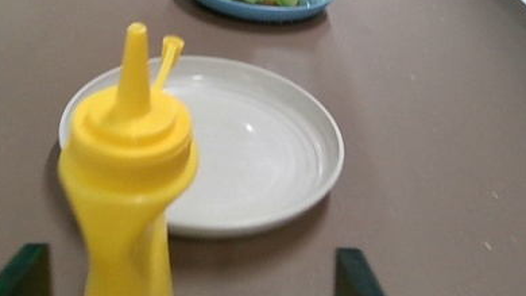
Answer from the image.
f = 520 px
The yellow squeeze bottle is to the right of the end effector, true?
a) No
b) Yes
Answer: a
quick one: wrist camera frame, up or down for the fingers to point at the yellow squeeze bottle
a) up
b) down
Answer: a
